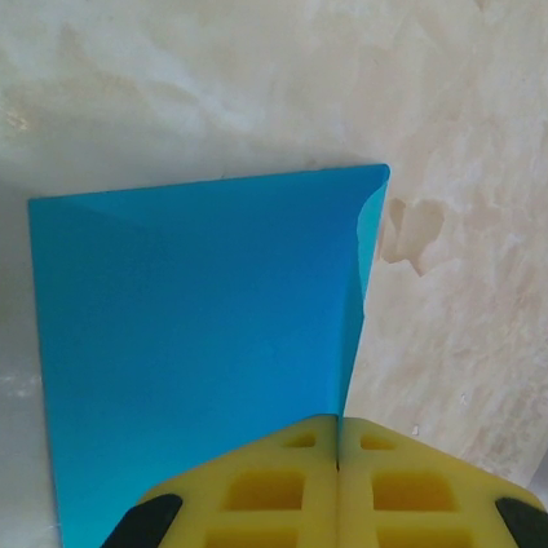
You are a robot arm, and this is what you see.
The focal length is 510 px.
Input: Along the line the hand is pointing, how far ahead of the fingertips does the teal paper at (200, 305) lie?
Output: 1.2 in.
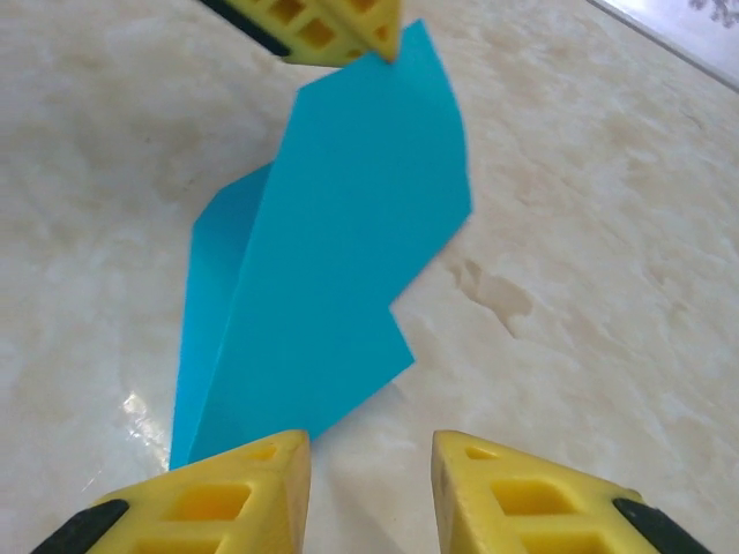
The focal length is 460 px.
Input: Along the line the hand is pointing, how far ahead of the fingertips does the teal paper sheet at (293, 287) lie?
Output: 2.2 in.
